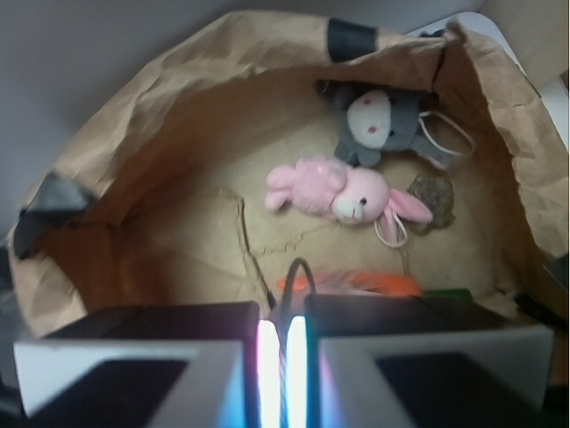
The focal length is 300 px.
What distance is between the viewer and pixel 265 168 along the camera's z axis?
0.22 m

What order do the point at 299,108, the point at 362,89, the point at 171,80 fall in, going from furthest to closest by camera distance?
the point at 299,108
the point at 362,89
the point at 171,80

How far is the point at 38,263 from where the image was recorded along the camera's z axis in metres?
0.11

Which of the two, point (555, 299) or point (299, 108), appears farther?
point (299, 108)

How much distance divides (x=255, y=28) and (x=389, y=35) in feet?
0.18

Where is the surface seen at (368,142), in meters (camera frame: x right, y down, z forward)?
(0.057, -0.044, 0.171)

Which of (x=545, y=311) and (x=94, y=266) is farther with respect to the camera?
(x=94, y=266)

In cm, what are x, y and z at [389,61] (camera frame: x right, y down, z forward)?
(4.7, -6.2, 11.3)

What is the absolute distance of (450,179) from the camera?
19.1cm

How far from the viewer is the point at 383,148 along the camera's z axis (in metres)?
0.17

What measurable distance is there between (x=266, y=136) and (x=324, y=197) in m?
0.07

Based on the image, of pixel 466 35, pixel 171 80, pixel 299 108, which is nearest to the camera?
pixel 466 35

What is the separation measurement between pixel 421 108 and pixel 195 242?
17.4cm

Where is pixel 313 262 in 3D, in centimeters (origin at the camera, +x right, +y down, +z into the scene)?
(3.1, 3.2, 21.4)

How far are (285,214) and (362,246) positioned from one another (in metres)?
0.06

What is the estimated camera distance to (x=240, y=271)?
219mm

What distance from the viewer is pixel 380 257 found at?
0.21 m

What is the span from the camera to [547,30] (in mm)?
155

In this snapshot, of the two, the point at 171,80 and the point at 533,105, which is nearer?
the point at 533,105

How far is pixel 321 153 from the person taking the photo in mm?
213

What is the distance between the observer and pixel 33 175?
0.623 ft

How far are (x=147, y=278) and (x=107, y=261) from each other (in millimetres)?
36

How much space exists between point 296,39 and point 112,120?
85 millimetres
